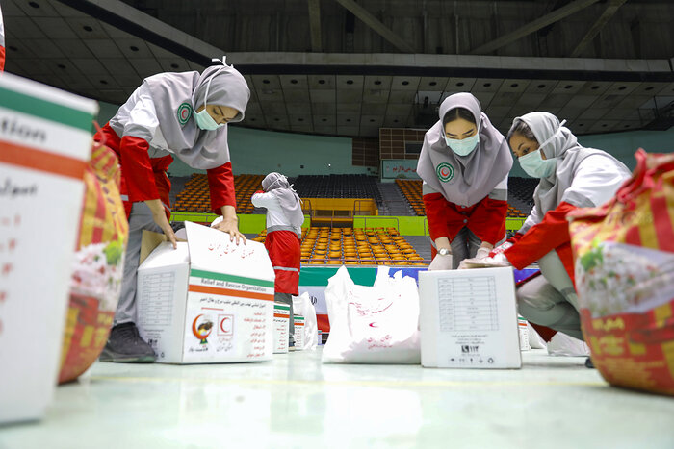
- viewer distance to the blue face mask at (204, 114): 6.7 feet
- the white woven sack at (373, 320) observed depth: 6.6 feet
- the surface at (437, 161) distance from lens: 7.9 feet
